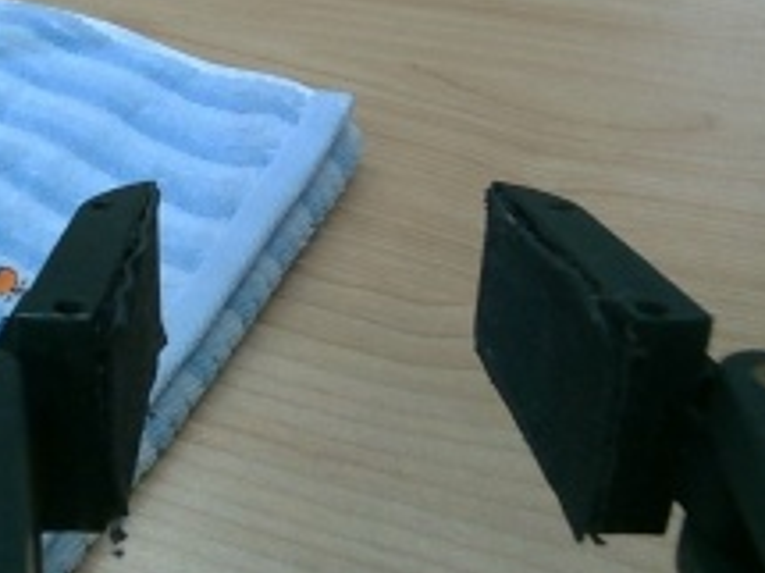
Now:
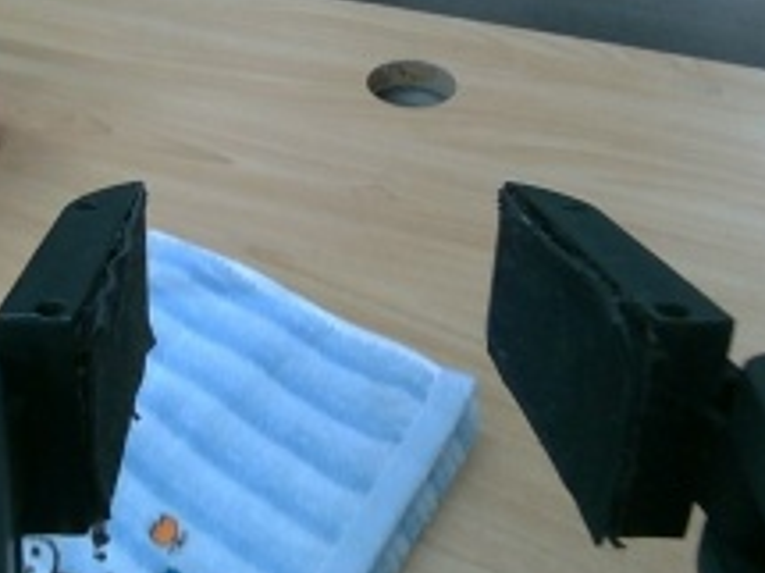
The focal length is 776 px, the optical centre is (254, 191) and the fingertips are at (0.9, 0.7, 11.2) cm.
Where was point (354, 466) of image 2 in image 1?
[217, 197]
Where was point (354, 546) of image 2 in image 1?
[214, 268]
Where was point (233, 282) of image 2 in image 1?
[83, 36]
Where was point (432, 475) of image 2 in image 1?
[305, 195]
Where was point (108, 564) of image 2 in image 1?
out of view
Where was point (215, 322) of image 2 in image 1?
[63, 75]
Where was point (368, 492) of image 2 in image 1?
[231, 217]
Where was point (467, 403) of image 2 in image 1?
[344, 124]
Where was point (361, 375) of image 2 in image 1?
[227, 111]
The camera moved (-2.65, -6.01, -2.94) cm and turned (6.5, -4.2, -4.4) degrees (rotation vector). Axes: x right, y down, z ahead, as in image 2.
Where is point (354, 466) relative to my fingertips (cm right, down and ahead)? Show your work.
In image 1: (217, 197)
Lens distortion: small
Corrected for the turn = (217, 197) rotated by (-6.5, 4.2, 4.4) degrees = (270, 285)
Shift in y = 285 - 466 = -181 px
Pixels from centre = 285 - 191 = 94 px
Depth = (focal length * move down - pixels from centre * move ahead) / shift = (776 * (-6.01) - 94 * (-2.94)) / (-181) = (-4663.76 - (-276.36)) / (-181) = -4387.4 / (-181) = 24.2 cm
Right of the camera = (x - centre x) * depth / focal length = (354 - 254) * 24.2 / 776 = 3.1 cm
Down from the camera = (y - centre y) * depth / focal length = (466 - 191) * 24.2 / 776 = 8.6 cm
From the fingertips = (right, down, depth) - fingertips = (3.1, 8.6, 24.2) - (0.9, 0.7, 11.2) = (2.2, 7.9, 13.0) cm
Between the fingers? no
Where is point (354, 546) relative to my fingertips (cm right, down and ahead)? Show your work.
In image 1: (214, 268)
Lens distortion: small
Corrected for the turn = (214, 268) rotated by (-6.5, 4.2, 4.4) degrees = (261, 357)
Shift in y = 357 - 546 = -189 px
Pixels from centre = 357 - 191 = 166 px
Depth = (focal length * move down - pixels from centre * move ahead) / shift = (776 * (-6.01) - 166 * (-2.94)) / (-189) = (-4663.76 - (-488.04)) / (-189) = -4175.72 / (-189) = 22.1 cm
Right of the camera = (x - centre x) * depth / focal length = (354 - 254) * 22.1 / 776 = 2.8 cm
Down from the camera = (y - centre y) * depth / focal length = (546 - 191) * 22.1 / 776 = 10.1 cm
From the fingertips = (right, down, depth) - fingertips = (2.8, 10.1, 22.1) - (0.9, 0.7, 11.2) = (1.9, 9.4, 10.9) cm
Between the fingers? no
